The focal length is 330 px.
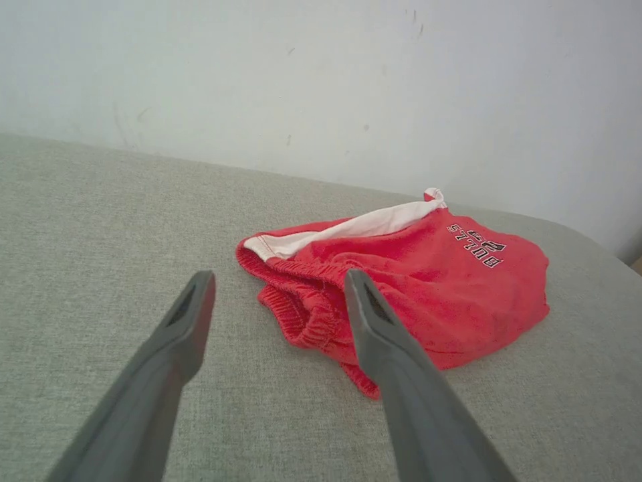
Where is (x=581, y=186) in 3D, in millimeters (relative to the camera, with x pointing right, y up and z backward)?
(589, 123, -775)

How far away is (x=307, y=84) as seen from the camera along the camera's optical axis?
51.9 cm

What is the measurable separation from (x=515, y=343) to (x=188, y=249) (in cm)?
27.5

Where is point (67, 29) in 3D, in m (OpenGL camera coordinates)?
(-0.340, 0.286, -0.408)

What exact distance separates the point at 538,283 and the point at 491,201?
0.472 meters

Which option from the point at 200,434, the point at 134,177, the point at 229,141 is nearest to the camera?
the point at 200,434

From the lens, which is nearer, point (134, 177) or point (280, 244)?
point (280, 244)

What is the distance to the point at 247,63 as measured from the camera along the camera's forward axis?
48.3 cm

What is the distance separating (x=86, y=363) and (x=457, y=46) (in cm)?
61.9

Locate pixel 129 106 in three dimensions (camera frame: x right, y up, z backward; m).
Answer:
(-0.296, 0.209, -0.486)

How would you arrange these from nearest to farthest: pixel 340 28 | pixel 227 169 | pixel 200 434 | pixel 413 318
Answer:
1. pixel 200 434
2. pixel 413 318
3. pixel 227 169
4. pixel 340 28

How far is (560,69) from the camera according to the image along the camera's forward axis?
0.587 metres

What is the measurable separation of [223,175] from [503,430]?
35.0 centimetres

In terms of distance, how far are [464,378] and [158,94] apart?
21.06 inches

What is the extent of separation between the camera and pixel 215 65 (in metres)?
0.475

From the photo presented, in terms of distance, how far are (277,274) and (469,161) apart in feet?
1.903

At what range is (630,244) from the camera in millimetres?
959

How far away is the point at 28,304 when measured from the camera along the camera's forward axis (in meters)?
0.171

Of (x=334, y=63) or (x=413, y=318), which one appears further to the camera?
(x=334, y=63)

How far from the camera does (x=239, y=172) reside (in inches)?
15.81

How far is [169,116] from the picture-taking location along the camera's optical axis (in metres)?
0.507

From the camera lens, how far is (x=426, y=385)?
0.224 feet

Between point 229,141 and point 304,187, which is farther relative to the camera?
point 229,141
